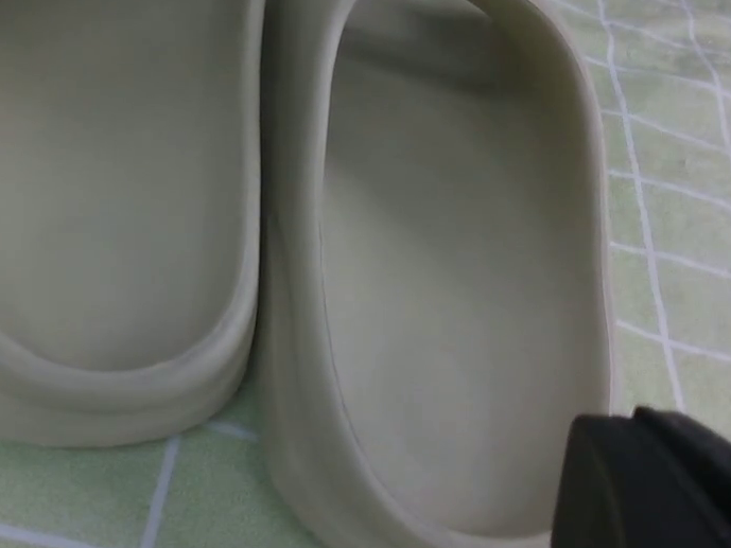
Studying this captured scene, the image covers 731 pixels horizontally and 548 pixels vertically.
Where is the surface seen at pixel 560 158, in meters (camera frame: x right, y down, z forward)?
(0.055, -0.033, 0.282)

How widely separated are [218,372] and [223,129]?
0.249 ft

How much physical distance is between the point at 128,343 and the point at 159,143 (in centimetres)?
7.1

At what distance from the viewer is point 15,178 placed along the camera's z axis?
9.40 inches

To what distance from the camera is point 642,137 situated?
1.288ft

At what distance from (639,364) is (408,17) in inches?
5.03

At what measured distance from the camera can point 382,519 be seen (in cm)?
20.3

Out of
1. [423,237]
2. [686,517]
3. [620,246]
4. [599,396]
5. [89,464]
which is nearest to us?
[686,517]

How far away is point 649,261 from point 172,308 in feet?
0.602

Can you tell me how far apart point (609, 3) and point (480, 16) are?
192 millimetres

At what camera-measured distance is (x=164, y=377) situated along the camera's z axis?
203 mm

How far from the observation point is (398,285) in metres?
0.259

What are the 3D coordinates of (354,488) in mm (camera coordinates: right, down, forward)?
(-2, 45, 204)

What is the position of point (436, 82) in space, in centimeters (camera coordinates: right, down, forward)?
(2.2, -6.1, 30.5)

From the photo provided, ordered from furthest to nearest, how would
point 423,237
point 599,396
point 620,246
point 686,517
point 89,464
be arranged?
point 620,246 → point 423,237 → point 599,396 → point 89,464 → point 686,517

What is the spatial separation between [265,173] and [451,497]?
96 millimetres

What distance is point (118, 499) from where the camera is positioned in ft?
0.690

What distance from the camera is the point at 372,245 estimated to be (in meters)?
0.266

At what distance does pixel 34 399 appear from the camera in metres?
0.194

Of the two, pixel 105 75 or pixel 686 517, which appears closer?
pixel 686 517

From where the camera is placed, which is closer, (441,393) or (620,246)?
(441,393)

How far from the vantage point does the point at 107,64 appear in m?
0.281

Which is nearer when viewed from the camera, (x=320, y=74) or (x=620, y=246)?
(x=320, y=74)
